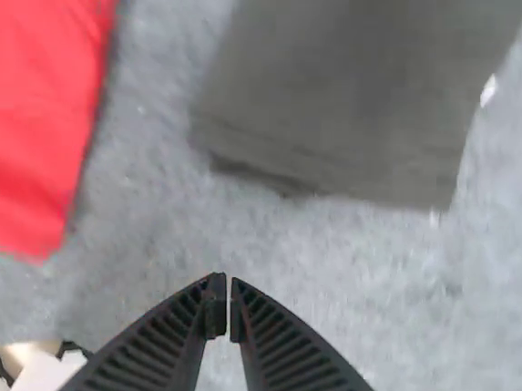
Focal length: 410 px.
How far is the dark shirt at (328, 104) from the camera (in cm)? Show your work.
Actual size ≈ 15.5 cm
Edges: (194, 104), (478, 104)
Size in the image = 478 - 194 = 284 px
Distance from the camera = focal length · actual size / size in the image = 410 · 15.5 / 284 = 22.4 cm
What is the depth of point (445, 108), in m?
0.228
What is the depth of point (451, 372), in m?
0.316
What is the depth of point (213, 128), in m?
0.217
